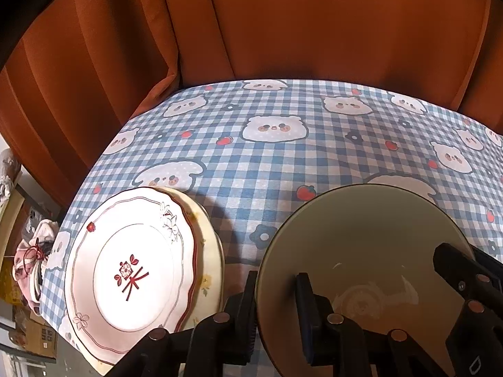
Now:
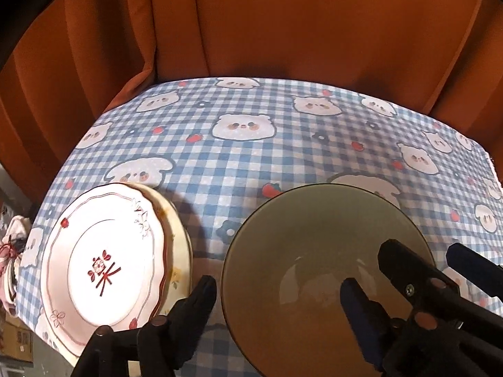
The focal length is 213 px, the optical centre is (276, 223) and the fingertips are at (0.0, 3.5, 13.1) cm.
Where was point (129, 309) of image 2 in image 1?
[156, 314]
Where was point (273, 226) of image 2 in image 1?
[313, 229]
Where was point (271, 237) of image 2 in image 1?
[310, 241]
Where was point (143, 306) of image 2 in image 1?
[170, 312]
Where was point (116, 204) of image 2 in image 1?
[144, 208]
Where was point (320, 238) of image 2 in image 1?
[361, 241]
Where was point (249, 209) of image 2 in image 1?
[283, 213]
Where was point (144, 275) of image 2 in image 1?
[173, 281]
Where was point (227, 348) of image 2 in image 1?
[258, 357]
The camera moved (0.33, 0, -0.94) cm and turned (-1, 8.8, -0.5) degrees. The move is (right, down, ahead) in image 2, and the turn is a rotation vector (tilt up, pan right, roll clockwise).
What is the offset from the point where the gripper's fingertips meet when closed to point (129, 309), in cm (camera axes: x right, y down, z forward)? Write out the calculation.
In image 1: (156, 314)
Lens distortion: too large to triangulate
Estimated depth ≈ 14.4 cm
Right of the camera ≈ -13.1 cm
Down from the camera ≈ 7.6 cm
Offset = (right, down, depth) - fingertips = (-13.1, 7.6, 14.4) - (0.0, 3.5, 13.1) = (-13.1, 4.1, 1.3) cm
Would closing now pinch that exact spot? no
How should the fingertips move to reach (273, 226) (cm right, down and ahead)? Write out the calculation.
In image 1: (313, 229)
Lens distortion: small
With the camera's turn undone = (313, 229) rotated by (1, -8.8, 0.5) degrees = (280, 225)
Parallax in x = 280 - 273 = 7 px, too small to triangulate
Estimated depth ≈ 13.2 cm
Right of the camera = (x - centre x) × depth / focal length = (273 - 276) × 13.2 / 213 = -0.2 cm
Down from the camera = (y - centre y) × depth / focal length = (226 - 223) × 13.2 / 213 = 0.2 cm
Offset = (right, down, depth) - fingertips = (-0.2, 0.2, 13.2) - (0.0, 3.5, 13.1) = (-0.2, -3.3, 0.1) cm
Would closing now pinch that exact spot? no
